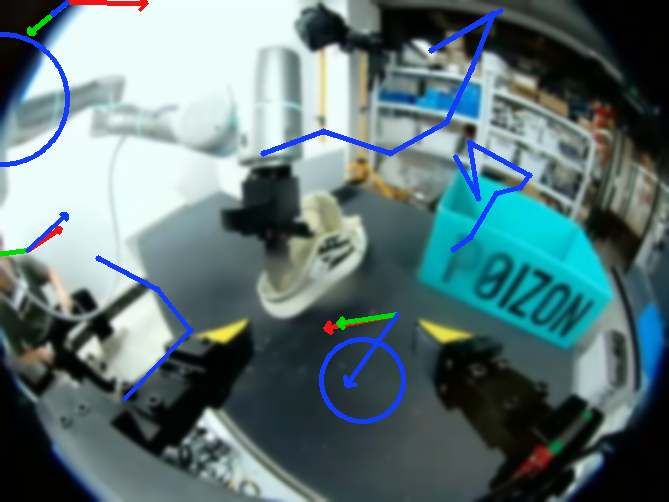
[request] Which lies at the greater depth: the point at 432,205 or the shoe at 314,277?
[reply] the point at 432,205
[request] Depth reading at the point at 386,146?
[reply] 2.41 m
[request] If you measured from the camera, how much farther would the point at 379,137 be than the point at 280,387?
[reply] 2.01 m
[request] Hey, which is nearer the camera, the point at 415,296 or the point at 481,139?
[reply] the point at 415,296
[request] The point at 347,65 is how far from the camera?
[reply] 1.71 m
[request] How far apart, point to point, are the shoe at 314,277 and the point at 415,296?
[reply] 0.18 m
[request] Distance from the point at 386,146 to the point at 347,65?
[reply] 1.09 m
